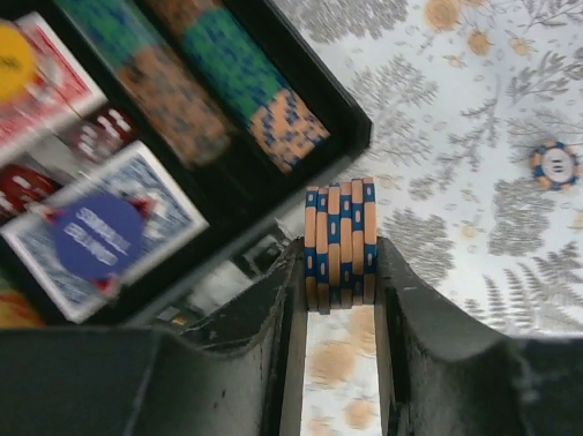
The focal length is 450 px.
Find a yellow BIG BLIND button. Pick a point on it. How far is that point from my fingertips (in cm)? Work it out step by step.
Where the fingertips would meet: pixel (342, 252), depth ≈ 14.9 cm
Yellow BIG BLIND button: pixel (4, 59), depth ≈ 25.4 cm
Forward = object depth − fingertip depth = 25.4 − 14.9 = 10.5 cm
Right of the fingertips ≈ -19.4 cm
Down from the fingertips ≈ -9.5 cm
Straight-line distance = √(forward² + right² + down²) = √(10.5² + (-19.4)² + (-9.5)²) = 24.0 cm
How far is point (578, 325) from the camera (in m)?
0.342
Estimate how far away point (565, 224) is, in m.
0.356
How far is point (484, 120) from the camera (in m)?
0.358
